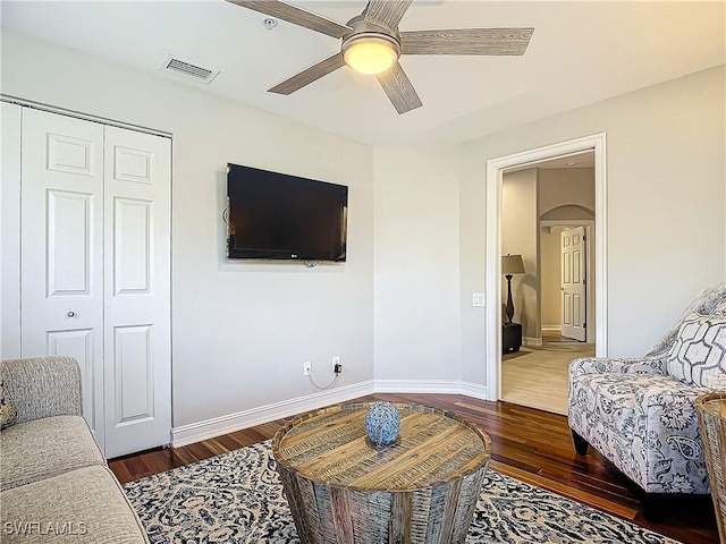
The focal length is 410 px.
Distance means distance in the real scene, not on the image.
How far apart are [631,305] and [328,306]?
2405 mm

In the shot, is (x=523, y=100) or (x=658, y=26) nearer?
(x=658, y=26)

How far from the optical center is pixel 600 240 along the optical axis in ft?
10.3

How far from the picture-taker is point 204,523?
1.87 meters

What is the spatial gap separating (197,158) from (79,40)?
0.89 meters

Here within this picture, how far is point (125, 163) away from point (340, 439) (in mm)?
2202

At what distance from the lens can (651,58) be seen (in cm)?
250

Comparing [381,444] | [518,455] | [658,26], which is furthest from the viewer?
[518,455]

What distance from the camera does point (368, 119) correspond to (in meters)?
3.44

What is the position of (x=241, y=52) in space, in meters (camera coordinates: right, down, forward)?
(-0.73, -1.31, 2.42)

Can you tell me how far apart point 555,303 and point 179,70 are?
8.03 metres

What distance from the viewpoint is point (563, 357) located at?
5.79 metres

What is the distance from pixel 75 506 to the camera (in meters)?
1.12

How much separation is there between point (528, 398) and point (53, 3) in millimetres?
4382

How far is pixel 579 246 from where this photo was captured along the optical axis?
7.56 m

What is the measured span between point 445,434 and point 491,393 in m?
2.26

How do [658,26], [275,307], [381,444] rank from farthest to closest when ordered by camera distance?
[275,307], [658,26], [381,444]

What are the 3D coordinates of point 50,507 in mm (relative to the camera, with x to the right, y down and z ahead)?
(-860, 647, 1117)

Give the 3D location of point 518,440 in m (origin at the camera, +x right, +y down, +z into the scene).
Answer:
(1.10, 1.18, 2.86)

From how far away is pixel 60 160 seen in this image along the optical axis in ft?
7.84

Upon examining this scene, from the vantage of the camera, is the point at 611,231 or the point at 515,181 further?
the point at 515,181

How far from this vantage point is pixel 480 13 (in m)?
2.06

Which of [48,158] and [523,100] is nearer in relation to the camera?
[48,158]
